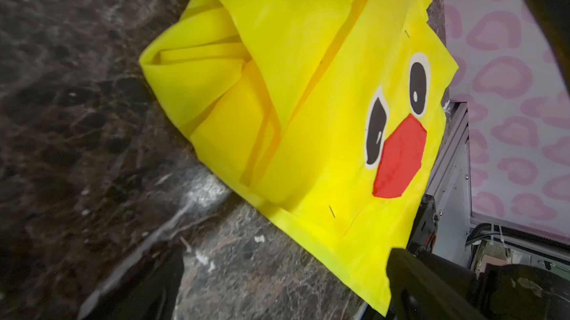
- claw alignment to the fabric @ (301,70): right 1 cm, up 7 cm
